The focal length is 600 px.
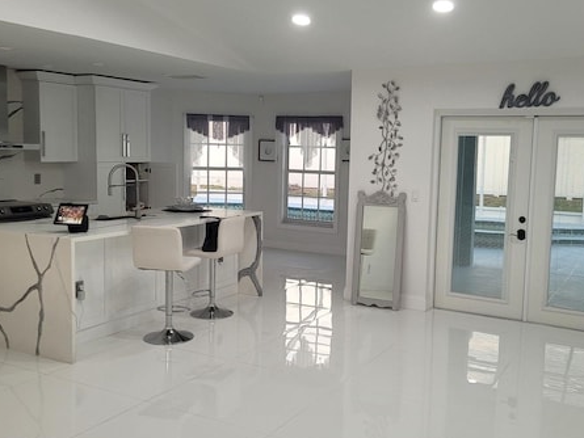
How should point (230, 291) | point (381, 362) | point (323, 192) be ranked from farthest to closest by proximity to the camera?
point (323, 192) → point (230, 291) → point (381, 362)

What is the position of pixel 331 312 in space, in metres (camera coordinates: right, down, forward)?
(0.40, 0.95, 6.10)

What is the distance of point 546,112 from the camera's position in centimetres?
552

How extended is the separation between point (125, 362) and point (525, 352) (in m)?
3.23

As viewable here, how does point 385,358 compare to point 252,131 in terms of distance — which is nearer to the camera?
point 385,358

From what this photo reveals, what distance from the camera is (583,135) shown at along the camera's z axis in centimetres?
547

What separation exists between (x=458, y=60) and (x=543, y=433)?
3505mm

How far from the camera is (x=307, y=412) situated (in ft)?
12.4

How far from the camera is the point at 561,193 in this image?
5611 mm

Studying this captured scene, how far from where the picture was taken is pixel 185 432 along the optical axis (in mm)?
3511

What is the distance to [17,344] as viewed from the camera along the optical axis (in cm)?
485

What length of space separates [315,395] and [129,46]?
331cm

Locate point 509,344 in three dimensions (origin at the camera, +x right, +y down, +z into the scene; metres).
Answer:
(1.89, 1.09, 5.18)

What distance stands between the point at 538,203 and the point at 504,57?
1.43m

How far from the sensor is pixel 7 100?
6.95m

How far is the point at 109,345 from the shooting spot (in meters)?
4.99

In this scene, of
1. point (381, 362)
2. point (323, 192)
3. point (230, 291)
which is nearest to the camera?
point (381, 362)

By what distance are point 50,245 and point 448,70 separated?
396cm

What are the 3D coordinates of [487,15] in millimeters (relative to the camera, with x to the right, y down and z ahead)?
(1543, -1609, 4659)

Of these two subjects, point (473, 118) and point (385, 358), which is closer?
point (385, 358)

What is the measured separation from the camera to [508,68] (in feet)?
18.3

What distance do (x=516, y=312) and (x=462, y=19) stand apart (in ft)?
9.57

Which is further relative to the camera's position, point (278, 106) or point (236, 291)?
point (278, 106)
